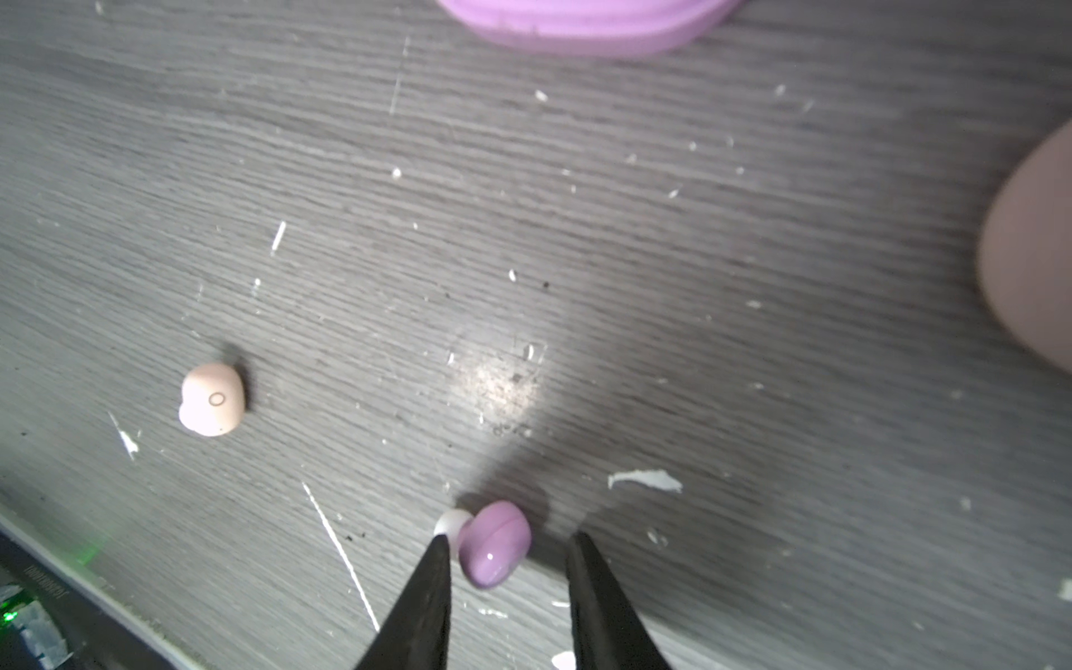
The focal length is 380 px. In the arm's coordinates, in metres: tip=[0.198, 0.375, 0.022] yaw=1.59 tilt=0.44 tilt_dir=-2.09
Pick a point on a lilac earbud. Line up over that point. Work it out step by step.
Lilac earbud: pixel (495, 542)
Where the gripper would land: (508, 553)
Offset right in the image ≈ -0.003 m
Offset up in the image ≈ 0.005 m
Image right, in the arm's axes = (cos(yaw), sin(yaw)) = (cos(1.59), sin(1.59)) = (-0.019, 1.000)
Image up, in the arm's axes = (-sin(yaw), cos(yaw)) = (-1.000, -0.019)
Move = offset right × image right + offset up × image up = -0.003 × (-0.019, 1.000) + 0.005 × (-1.000, -0.019) = (-0.005, -0.003) m
Target = tip + move = (0.198, 0.375) + (-0.005, -0.003) = (0.193, 0.372) m
Distance to move = √((-0.005)² + (-0.003)²) = 0.006 m
Lined up before the move (within 0.02 m)? 0.006 < 0.02, so yes
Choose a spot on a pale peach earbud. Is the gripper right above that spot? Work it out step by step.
Pale peach earbud: pixel (210, 400)
Where the gripper would land: (508, 553)
Offset right in the image ≈ -0.093 m
Offset up in the image ≈ 0.028 m
Image right, in the arm's axes = (cos(yaw), sin(yaw)) = (cos(1.59), sin(1.59)) = (-0.019, 1.000)
Image up, in the arm's axes = (-sin(yaw), cos(yaw)) = (-1.000, -0.019)
Move = offset right × image right + offset up × image up = -0.093 × (-0.019, 1.000) + 0.028 × (-1.000, -0.019) = (-0.026, -0.094) m
Target = tip + move = (0.198, 0.375) + (-0.026, -0.094) = (0.172, 0.281) m
Distance to move = √((-0.026)² + (-0.094)²) = 0.098 m
Lined up (within 0.02 m)? 0.098 ≥ 0.02, so no
